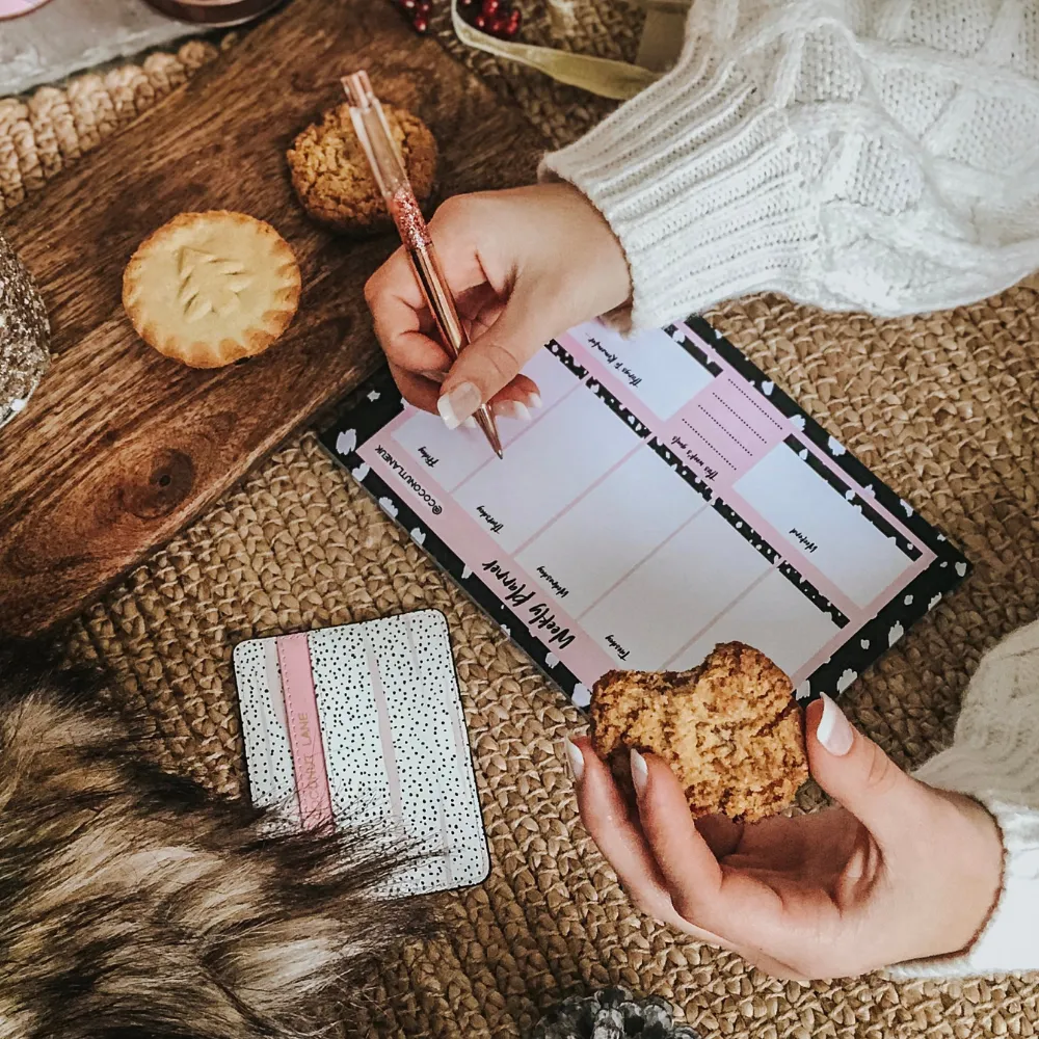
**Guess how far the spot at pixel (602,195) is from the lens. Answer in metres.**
That's 0.579 metres.

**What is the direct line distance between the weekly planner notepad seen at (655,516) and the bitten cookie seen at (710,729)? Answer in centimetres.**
About 13.3 centimetres, straight-line.

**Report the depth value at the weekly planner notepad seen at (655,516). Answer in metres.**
The weekly planner notepad seen at (655,516) sits about 0.634 metres away.

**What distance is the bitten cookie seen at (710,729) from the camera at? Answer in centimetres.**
I'd estimate 52.0 centimetres.

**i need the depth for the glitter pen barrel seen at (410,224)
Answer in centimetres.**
It's roughly 57.5 centimetres from the lens.

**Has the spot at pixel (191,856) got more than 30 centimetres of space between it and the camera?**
Yes.

